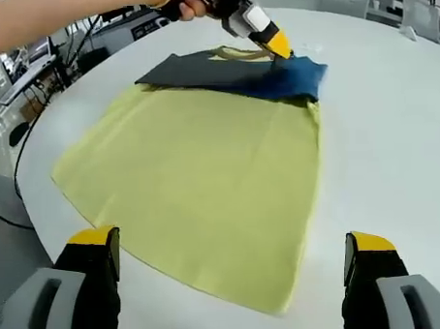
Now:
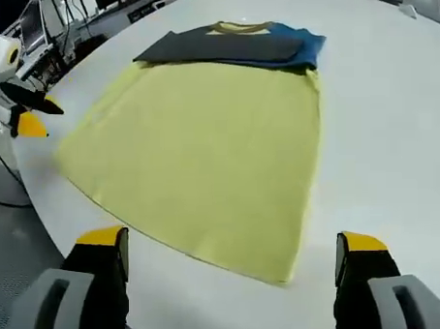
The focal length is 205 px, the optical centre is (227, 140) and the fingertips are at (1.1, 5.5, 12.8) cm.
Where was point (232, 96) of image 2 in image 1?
[233, 128]
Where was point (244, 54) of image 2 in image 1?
[246, 83]
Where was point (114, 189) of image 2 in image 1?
[113, 213]
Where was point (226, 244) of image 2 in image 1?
[222, 275]
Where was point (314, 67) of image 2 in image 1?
[315, 99]
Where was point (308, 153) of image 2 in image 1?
[307, 188]
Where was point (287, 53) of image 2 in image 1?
[288, 84]
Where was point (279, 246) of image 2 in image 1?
[275, 278]
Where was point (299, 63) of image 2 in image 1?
[301, 94]
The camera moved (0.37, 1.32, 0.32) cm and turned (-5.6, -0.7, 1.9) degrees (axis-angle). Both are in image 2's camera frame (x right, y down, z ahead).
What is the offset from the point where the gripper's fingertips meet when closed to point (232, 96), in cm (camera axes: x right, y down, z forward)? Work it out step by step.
Same point in image 1: (233, 128)
Lens distortion: too large to triangulate
Estimated depth ≈ 24.7 cm
Right of the camera = (x − centre x) × depth ÷ focal length = (232 − 227) × 24.7 ÷ 205 = 0.6 cm
Down from the camera = (y − centre y) × depth ÷ focal length = (96 − 140) × 24.7 ÷ 205 = -5.3 cm
From the fingertips = (right, down, depth) − fingertips = (0.6, -5.3, 24.7) − (1.1, 5.5, 12.8) = (-0.5, -10.8, 11.9) cm
If I closed now, would that point be between the fingertips? no
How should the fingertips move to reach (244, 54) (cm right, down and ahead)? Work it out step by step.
Same point in image 1: (246, 83)
Lens distortion: small
Without the rotation = (246, 83) rotated by (5.6, 0.7, -1.9) degrees = (247, 60)
Shift in y = 60 − 54 = 6 px, too small to triangulate
Estimated depth ≈ 30.3 cm
Right of the camera ≈ 2.7 cm
Down from the camera ≈ -13.5 cm
From the fingertips = (right, down, depth) − fingertips = (2.7, -13.5, 30.3) − (1.1, 5.5, 12.8) = (1.6, -19.0, 17.5) cm
If I closed now, would that point be between the fingertips? no
